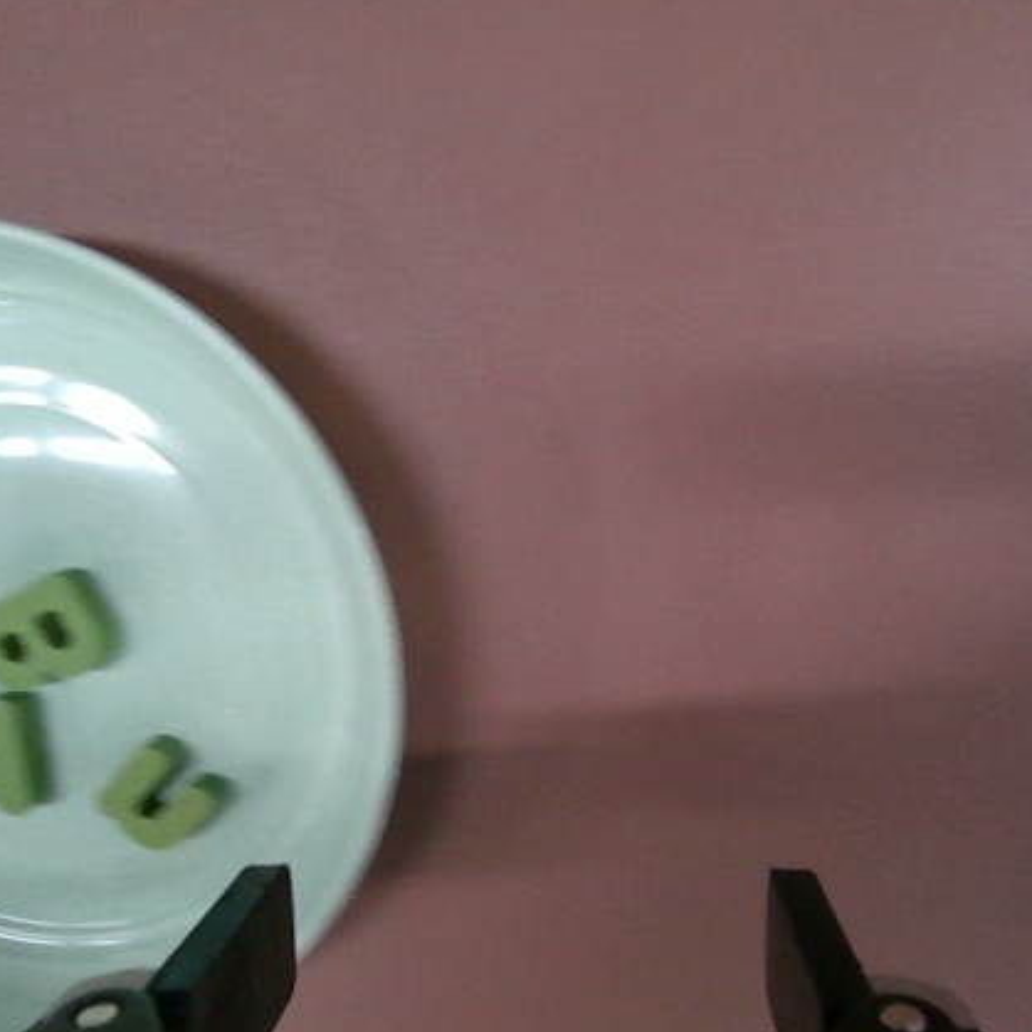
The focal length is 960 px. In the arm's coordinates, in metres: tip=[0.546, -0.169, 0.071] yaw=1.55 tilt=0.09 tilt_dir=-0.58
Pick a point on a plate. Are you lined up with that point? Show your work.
Plate: pixel (18, 413)
Going straight down, the gripper lands at: (562, 768)
Offset right in the picture ~ -0.127 m
Offset up in the picture ~ 0.091 m
Picture right, in the arm's axes = (cos(yaw), sin(yaw)) = (cos(1.55), sin(1.55)) = (0.021, 1.000)
Picture up, in the arm's axes = (-sin(yaw), cos(yaw)) = (-1.000, 0.021)
Move = offset right * picture right + offset up * picture up = -0.127 * (0.021, 1.000) + 0.091 * (-1.000, 0.021) = (-0.094, -0.125) m
Target = tip + move = (0.546, -0.169) + (-0.094, -0.125) = (0.452, -0.294) m
Length of the move = sqrt((-0.094)**2 + (-0.125)**2) = 0.156 m
Lined up (within 0.02 m)? 0.156 >= 0.02, so no
